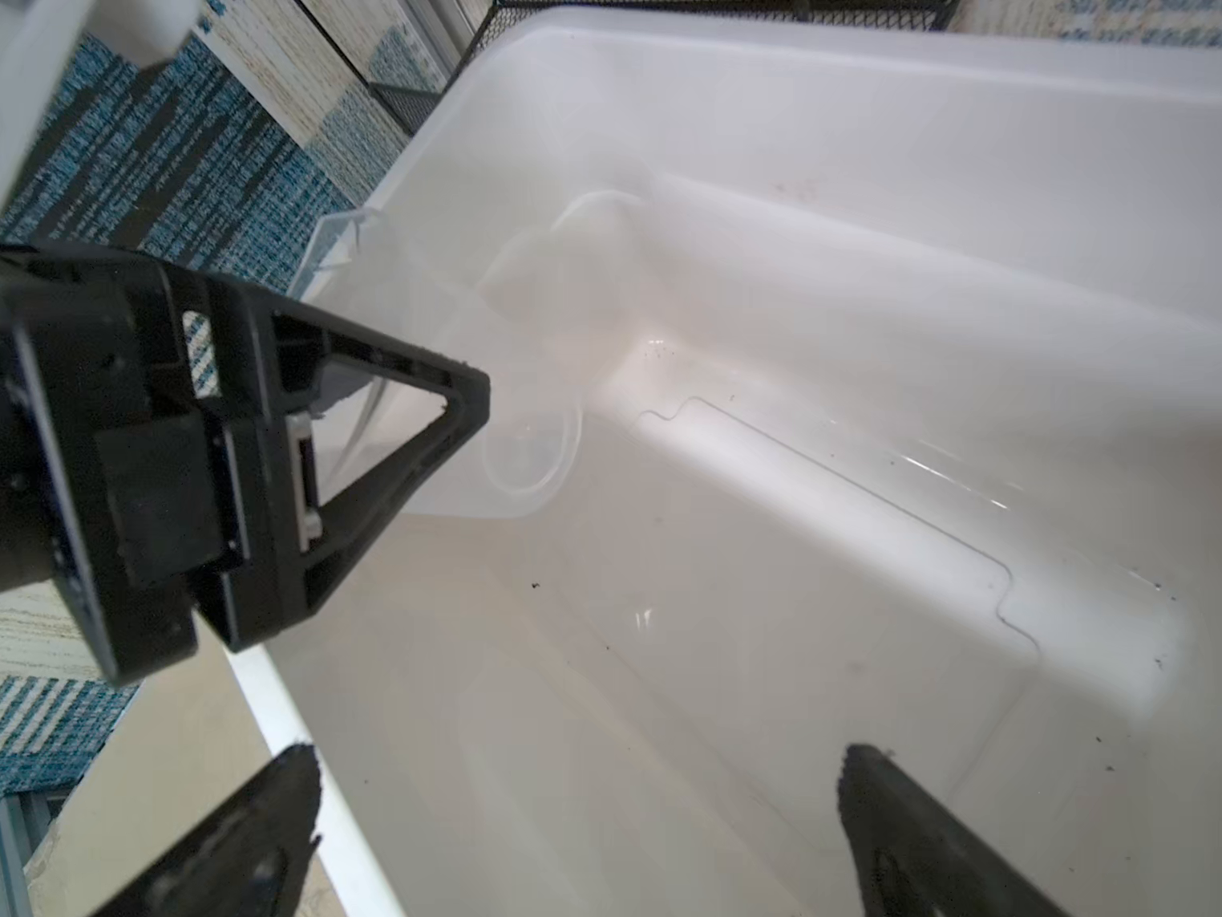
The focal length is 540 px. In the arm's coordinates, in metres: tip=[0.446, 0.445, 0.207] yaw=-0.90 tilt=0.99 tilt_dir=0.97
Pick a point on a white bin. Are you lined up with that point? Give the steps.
White bin: at (933, 529)
Going straight down, the gripper lands at: (738, 768)
Gap right in the picture ≈ 0.098 m
Gap up in the picture ≈ 0.090 m
Picture right, in the arm's axes = (cos(yaw), sin(yaw)) = (cos(-0.90), sin(-0.90)) = (0.622, -0.783)
Picture up, in the arm's axes = (-sin(yaw), cos(yaw)) = (0.783, 0.622)
Move = gap right × picture right + gap up × picture up = 0.098 × (0.622, -0.783) + 0.090 × (0.783, 0.622) = (0.131, -0.021) m
New position = tip + move = (0.446, 0.445) + (0.131, -0.021) = (0.577, 0.424) m
Length of the move = √(0.131² + (-0.021)²) = 0.133 m
Lined up (within 0.02 m)? 0.133 ≥ 0.02, so no
